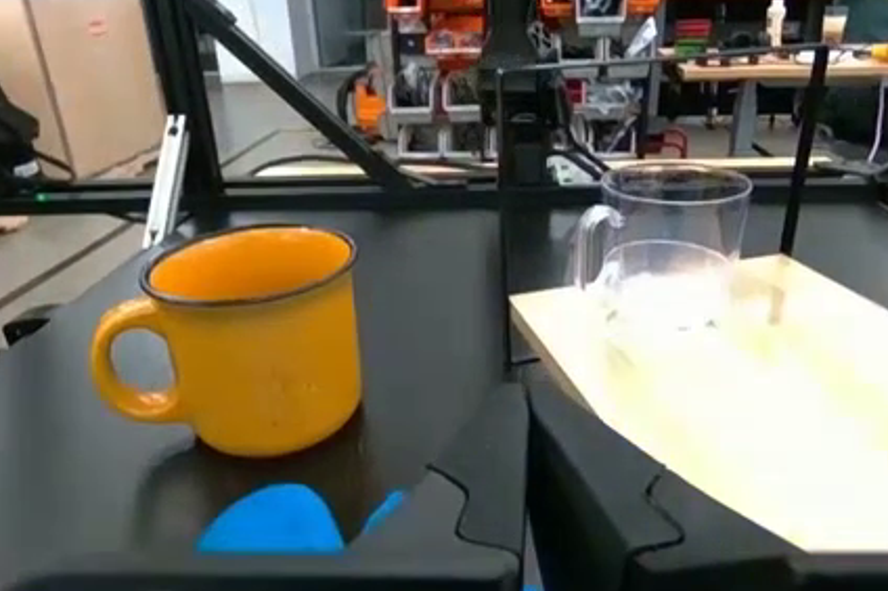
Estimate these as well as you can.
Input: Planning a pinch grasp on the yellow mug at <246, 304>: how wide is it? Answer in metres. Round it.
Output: It measures about 0.13 m.
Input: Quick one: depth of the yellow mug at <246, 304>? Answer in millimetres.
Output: I'd say 310 mm.
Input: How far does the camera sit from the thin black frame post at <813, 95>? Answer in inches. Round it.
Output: Estimated at 16 in.
